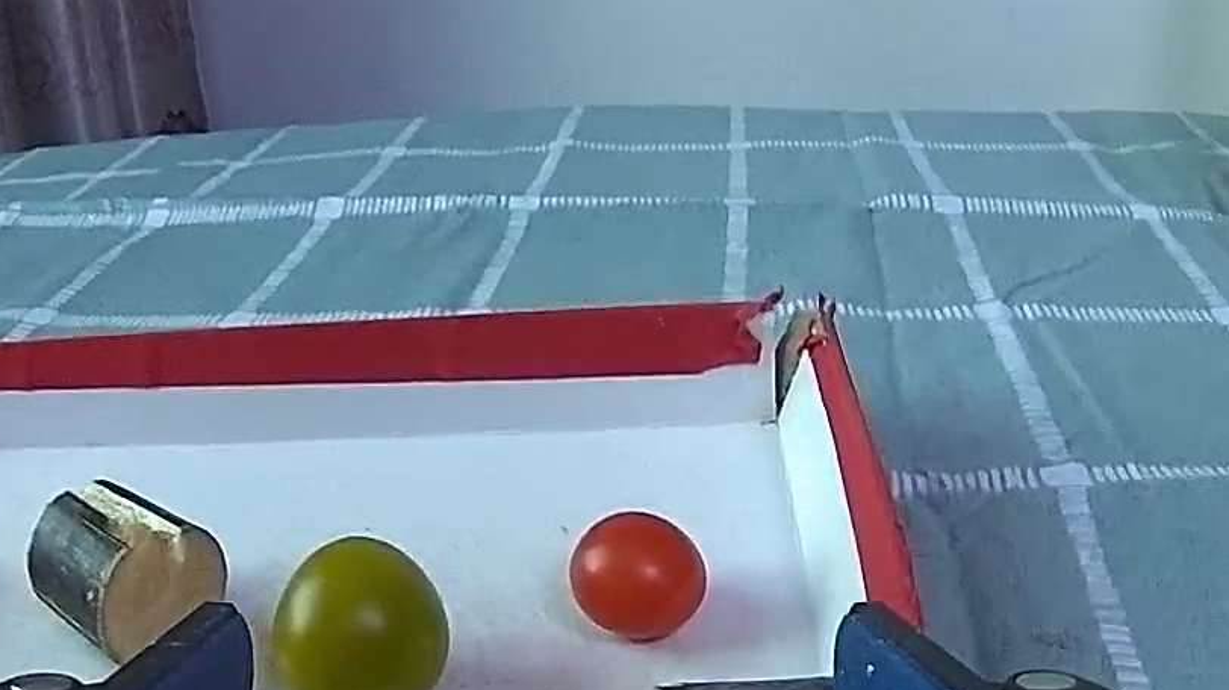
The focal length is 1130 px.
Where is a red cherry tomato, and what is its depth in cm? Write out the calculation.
Location: (636, 574)
Edge pixels: (589, 528), (685, 623)
Span in the image = √((685 − 589)² + (623 − 528)²) = 135 px
True span ≈ 2.9 cm
Depth = focal length × true span ÷ span in the image = 1130 × 2.9 ÷ 135 = 24.3 cm
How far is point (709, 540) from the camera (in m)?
0.270
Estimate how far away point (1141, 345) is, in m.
0.345
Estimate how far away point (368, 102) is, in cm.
134.3
